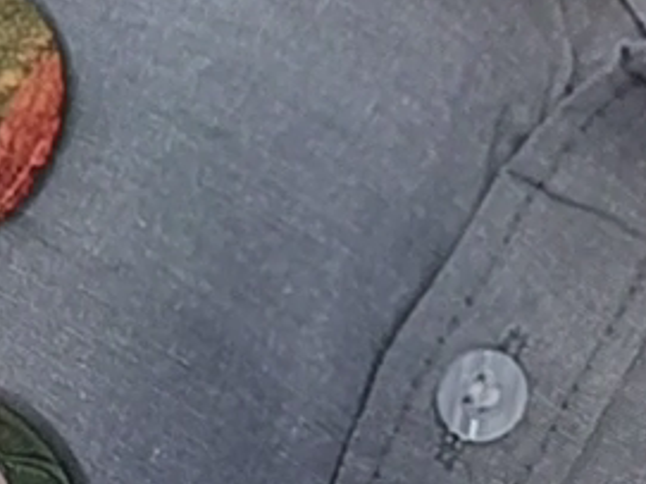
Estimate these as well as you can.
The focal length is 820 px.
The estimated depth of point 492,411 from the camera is 4 inches.
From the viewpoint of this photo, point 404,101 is 4 inches away.
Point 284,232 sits 4 inches from the camera.
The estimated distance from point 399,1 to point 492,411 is 2 inches.
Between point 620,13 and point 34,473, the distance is 4 inches.
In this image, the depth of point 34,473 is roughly 4 inches.
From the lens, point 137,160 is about 4 inches away.
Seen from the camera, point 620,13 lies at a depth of 4 inches.
